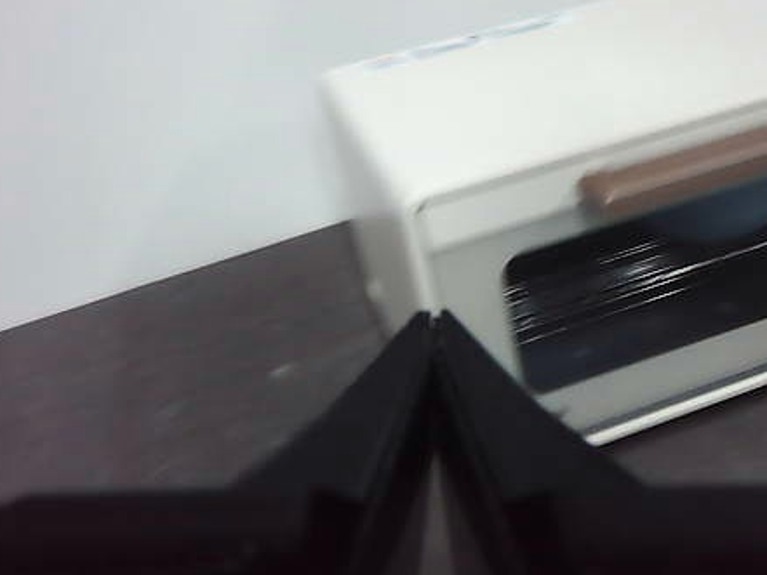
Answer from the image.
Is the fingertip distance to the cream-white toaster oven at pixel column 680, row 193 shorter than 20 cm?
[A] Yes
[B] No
B
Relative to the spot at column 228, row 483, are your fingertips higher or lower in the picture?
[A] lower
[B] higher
B
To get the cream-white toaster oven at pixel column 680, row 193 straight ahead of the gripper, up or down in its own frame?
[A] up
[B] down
B
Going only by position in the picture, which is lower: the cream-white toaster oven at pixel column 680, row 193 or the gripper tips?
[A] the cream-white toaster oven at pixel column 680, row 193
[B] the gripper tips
B
